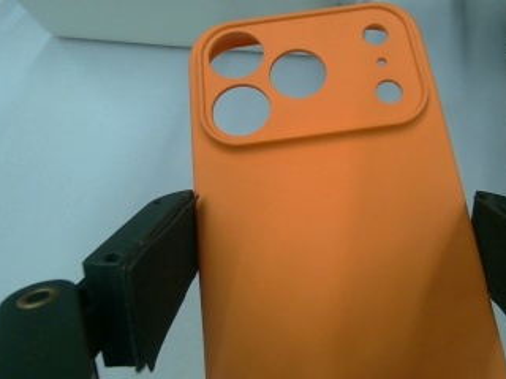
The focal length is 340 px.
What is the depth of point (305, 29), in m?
0.100
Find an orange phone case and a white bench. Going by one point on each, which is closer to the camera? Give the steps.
Orange phone case: pixel (332, 229), depth ≈ 8.5 cm
White bench: pixel (64, 135), depth ≈ 26.7 cm
Compare the depths: 8.5 < 26.7
Closer to the camera: orange phone case
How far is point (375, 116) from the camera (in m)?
0.091
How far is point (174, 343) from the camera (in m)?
0.192
